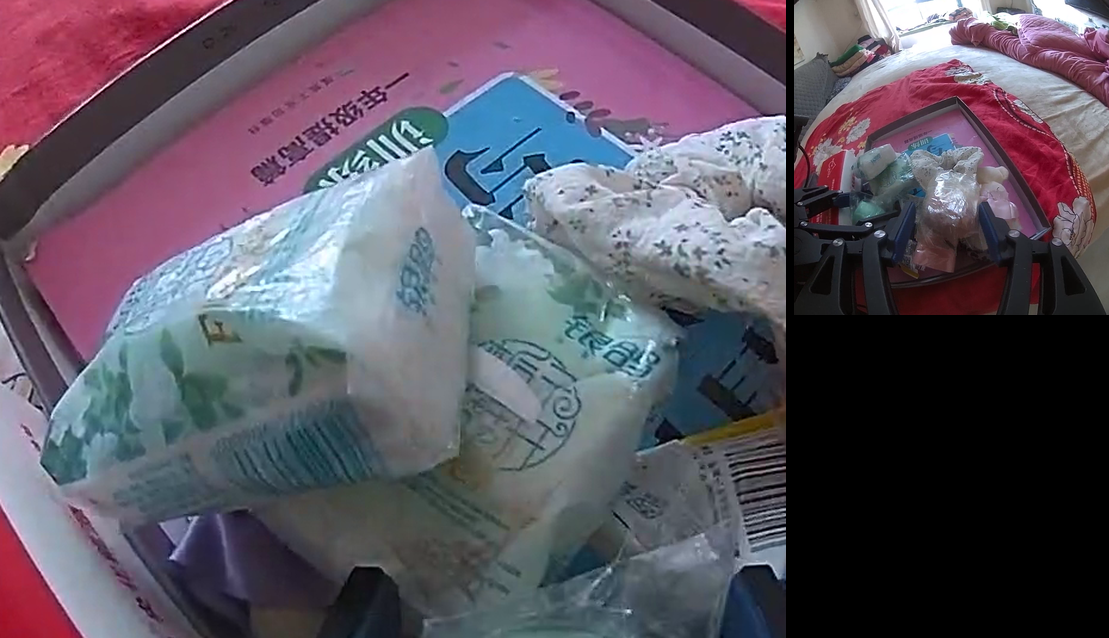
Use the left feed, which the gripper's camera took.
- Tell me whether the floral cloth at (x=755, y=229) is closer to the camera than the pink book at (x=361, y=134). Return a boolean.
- true
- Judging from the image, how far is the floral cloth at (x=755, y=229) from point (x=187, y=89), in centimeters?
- 18.8 cm
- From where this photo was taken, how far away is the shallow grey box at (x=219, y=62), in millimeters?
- 239 mm
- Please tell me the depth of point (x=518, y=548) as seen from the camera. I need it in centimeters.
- 11.5 cm
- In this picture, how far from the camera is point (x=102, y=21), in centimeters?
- 28.8 cm
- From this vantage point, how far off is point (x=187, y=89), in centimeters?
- 23.6 cm
